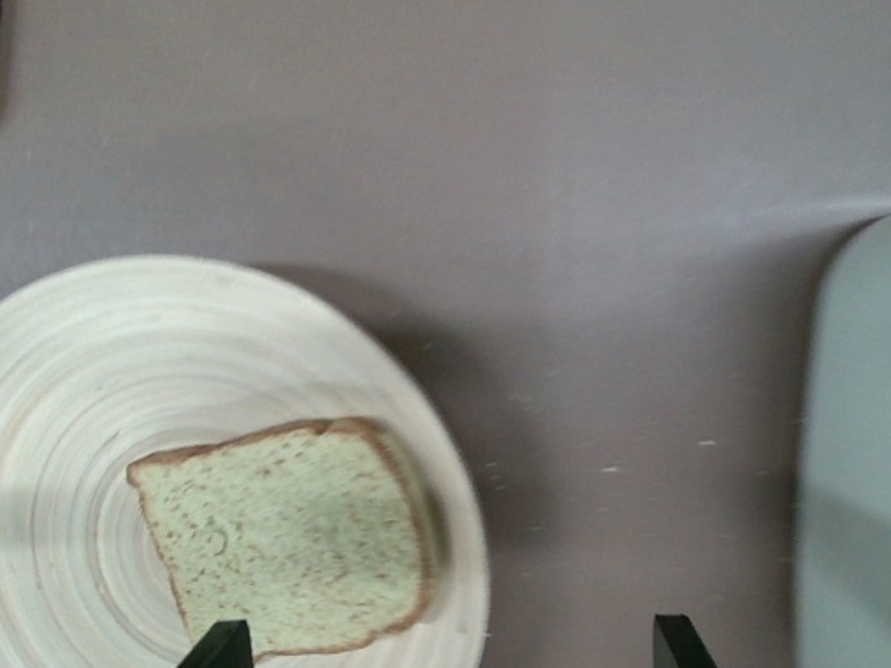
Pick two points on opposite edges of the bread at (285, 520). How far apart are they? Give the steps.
Physical size ~ 11.1 cm
Opposite edges: (265, 430), (315, 653)
Apparent size = sqrt((315 - 265)**2 + (653 - 430)**2) = 229 px
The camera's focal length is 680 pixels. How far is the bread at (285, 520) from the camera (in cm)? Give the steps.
Distance from the camera = focal length * physical size / apparent size = 680 * 11.1 / 229 = 33.0 cm
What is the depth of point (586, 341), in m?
0.32
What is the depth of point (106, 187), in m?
0.34
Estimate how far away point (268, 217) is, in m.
0.33
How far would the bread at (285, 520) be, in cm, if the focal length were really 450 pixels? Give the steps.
Distance from the camera = focal length * physical size / apparent size = 450 * 11.1 / 229 = 21.8 cm
